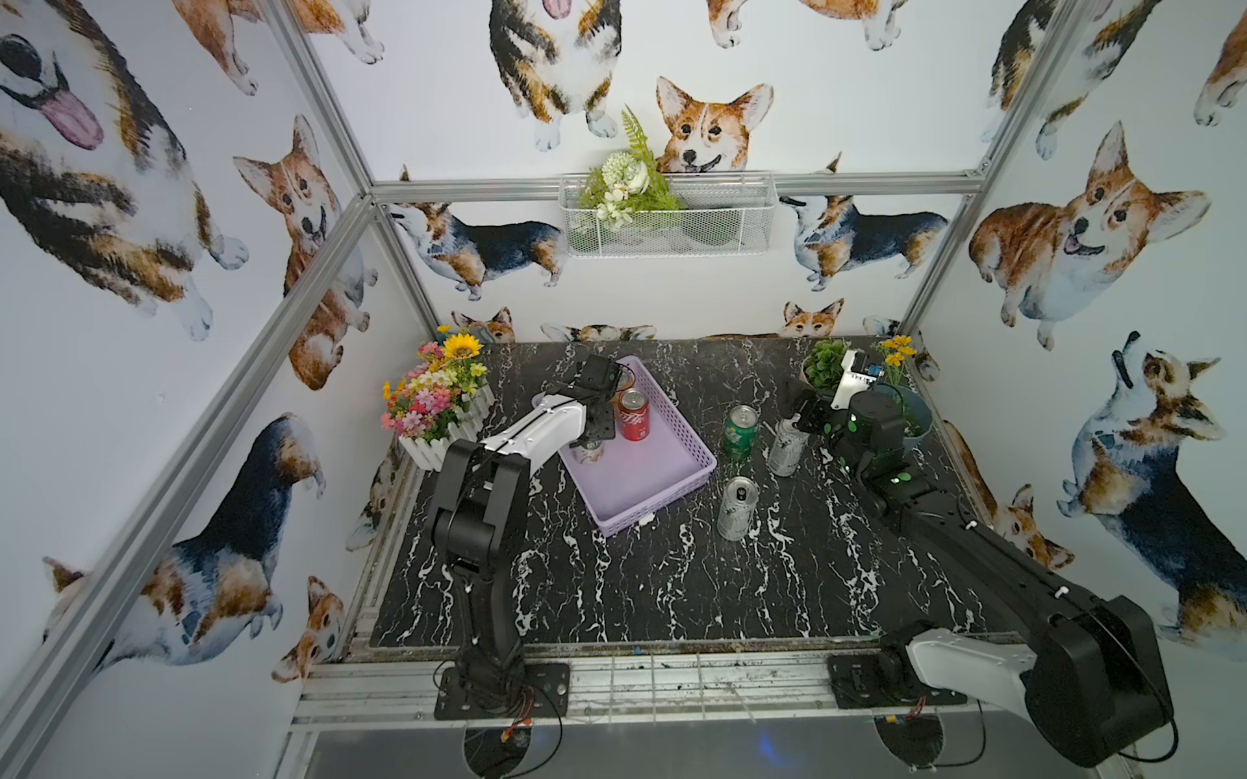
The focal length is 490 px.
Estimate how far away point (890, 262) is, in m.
1.11
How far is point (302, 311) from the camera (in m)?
0.73
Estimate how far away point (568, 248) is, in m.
0.94
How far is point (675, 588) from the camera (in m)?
0.85
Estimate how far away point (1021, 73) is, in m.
0.82
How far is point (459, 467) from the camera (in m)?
0.53
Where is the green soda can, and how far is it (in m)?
(740, 434), 0.956 m
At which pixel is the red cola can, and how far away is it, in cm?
(634, 403), 97.5 cm
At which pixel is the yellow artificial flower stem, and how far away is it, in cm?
(895, 349), 96.3 cm
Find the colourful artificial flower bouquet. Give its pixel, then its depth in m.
(424, 404), 0.893 m
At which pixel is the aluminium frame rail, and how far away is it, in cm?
(356, 696), 76.1 cm
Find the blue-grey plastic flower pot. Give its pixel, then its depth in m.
(918, 417), 0.983 m
